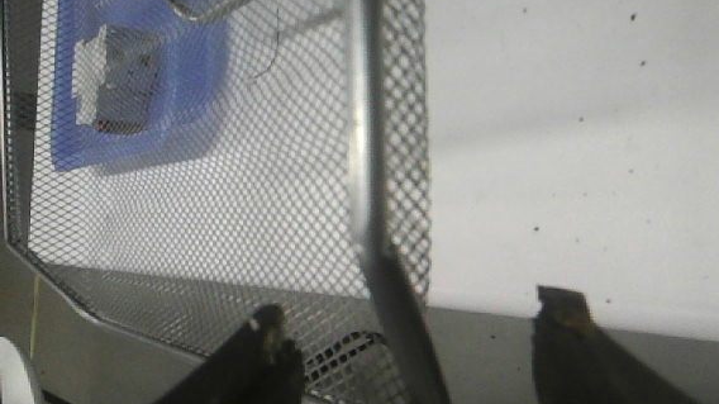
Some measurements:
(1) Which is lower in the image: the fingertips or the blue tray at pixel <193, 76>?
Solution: The fingertips.
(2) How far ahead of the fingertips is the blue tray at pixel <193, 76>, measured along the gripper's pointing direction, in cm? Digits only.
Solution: 28.5
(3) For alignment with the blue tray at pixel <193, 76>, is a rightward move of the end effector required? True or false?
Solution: False.
